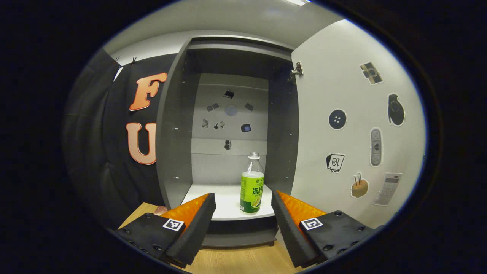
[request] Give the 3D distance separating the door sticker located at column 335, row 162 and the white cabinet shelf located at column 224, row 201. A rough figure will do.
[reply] 35 cm.
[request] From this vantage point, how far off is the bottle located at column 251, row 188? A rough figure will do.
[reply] 28 cm.
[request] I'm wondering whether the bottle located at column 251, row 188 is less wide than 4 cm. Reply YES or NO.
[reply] NO.
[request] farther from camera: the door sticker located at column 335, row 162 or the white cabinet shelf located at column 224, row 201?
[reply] The white cabinet shelf.
